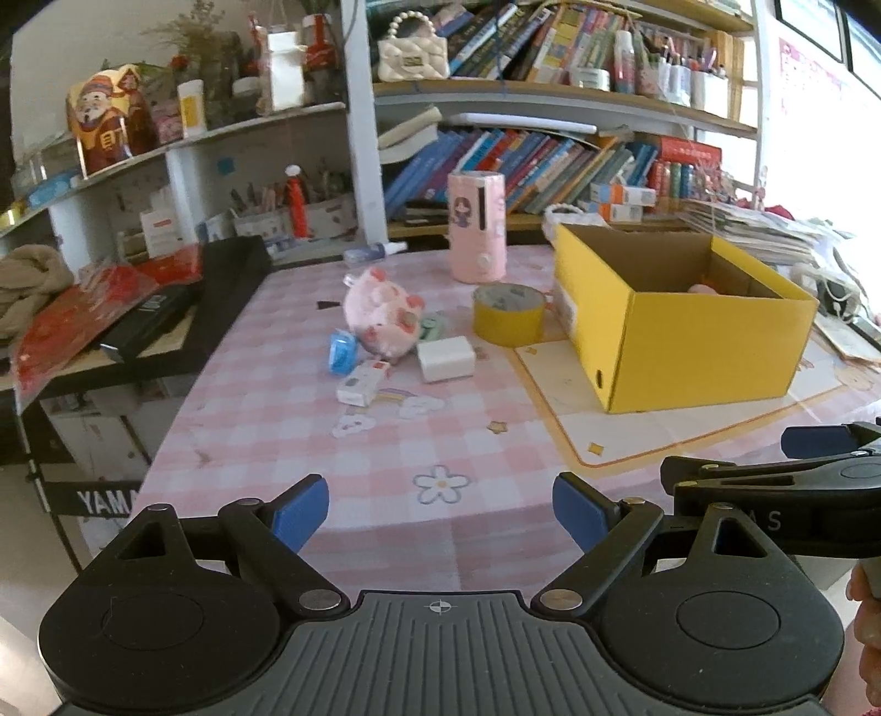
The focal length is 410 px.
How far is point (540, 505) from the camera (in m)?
0.276
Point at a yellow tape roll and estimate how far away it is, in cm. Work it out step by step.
Location: (509, 312)
Edge pixels: (473, 312), (543, 318)
Size in the image = sqrt((543 - 473)**2 + (318 - 312)**2) = 70 px
Real size ~ 7.8 cm
Depth = focal length * real size / size in the image = 410 * 7.8 / 70 = 45.7 cm
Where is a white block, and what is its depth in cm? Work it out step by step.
Location: (445, 359)
Edge pixels: (420, 363), (474, 354)
Size in the image = sqrt((474 - 420)**2 + (363 - 354)**2) = 55 px
Real size ~ 5.3 cm
Depth = focal length * real size / size in the image = 410 * 5.3 / 55 = 39.5 cm
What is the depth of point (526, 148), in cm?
74.4
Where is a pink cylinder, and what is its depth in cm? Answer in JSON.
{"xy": [478, 252], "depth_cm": 57.5}
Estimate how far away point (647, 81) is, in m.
0.616
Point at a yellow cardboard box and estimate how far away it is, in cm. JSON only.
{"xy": [653, 344], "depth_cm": 30.6}
